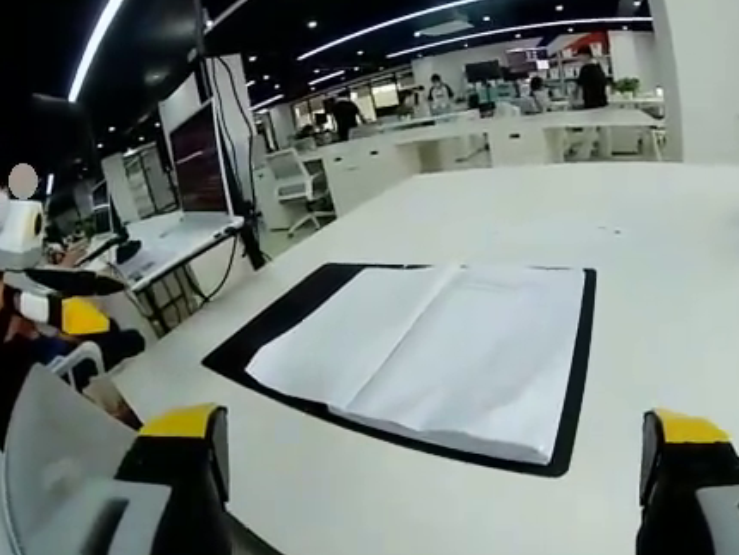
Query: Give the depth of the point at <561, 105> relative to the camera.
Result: About 373.1 centimeters.
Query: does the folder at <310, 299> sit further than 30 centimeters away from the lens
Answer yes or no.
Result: Yes.
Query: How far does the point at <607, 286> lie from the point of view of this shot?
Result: About 38.6 centimeters.
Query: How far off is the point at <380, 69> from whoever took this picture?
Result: About 533.7 centimeters.
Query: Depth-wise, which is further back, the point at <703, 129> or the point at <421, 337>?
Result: The point at <703, 129>.
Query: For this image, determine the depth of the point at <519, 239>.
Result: About 58.1 centimeters.
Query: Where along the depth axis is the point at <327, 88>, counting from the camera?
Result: About 539.5 centimeters.
